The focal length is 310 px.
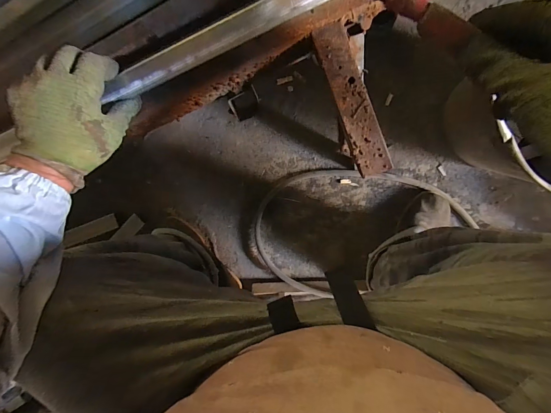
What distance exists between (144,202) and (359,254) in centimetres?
55.5

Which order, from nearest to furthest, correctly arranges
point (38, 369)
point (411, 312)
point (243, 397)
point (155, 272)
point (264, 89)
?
1. point (243, 397)
2. point (38, 369)
3. point (411, 312)
4. point (155, 272)
5. point (264, 89)

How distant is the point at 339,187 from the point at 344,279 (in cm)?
22.6

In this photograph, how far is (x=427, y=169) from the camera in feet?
2.338

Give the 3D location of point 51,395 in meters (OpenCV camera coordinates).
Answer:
(-0.226, 0.191, 0.310)

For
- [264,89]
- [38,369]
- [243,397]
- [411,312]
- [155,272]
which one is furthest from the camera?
[264,89]

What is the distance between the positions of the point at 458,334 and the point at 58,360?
41.0 cm

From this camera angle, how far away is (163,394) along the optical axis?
33.7cm

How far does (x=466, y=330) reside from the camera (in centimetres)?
32.2

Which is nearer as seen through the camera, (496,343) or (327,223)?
(496,343)

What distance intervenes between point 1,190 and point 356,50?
16.31 inches

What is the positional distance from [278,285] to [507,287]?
511 millimetres

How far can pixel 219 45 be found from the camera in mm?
360

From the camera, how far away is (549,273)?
31.5 cm

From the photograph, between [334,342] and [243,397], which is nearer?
[243,397]

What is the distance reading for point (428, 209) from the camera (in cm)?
68.3

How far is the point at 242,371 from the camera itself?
0.305 meters

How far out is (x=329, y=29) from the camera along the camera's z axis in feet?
1.211

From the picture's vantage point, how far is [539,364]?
283mm

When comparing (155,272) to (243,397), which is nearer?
(243,397)

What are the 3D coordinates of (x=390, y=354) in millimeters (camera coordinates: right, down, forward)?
(115, 147, 305)

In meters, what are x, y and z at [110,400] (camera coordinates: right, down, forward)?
(-0.178, 0.209, 0.329)

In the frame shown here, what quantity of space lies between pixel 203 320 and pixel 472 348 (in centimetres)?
28.6
